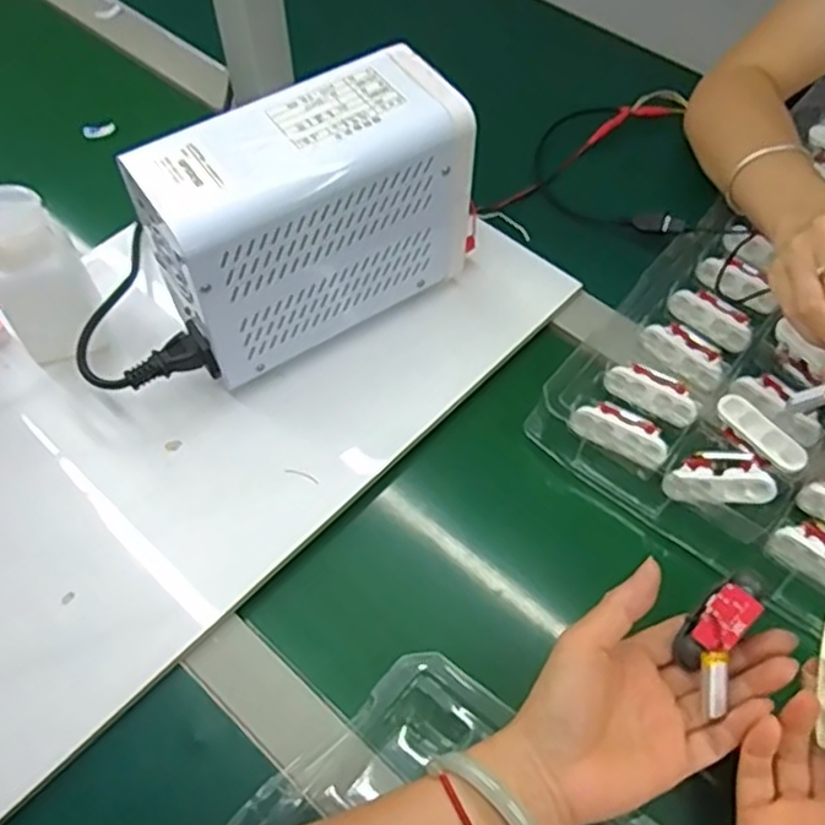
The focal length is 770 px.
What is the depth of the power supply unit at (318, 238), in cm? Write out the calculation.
Edge pixels: (155, 261), (476, 126)
True size ≈ 22.9 cm
Apparent size = √((476 - 155)² + (261 - 126)²) = 348 px
Depth = focal length × true size / apparent size = 770 × 22.9 / 348 = 50.7 cm
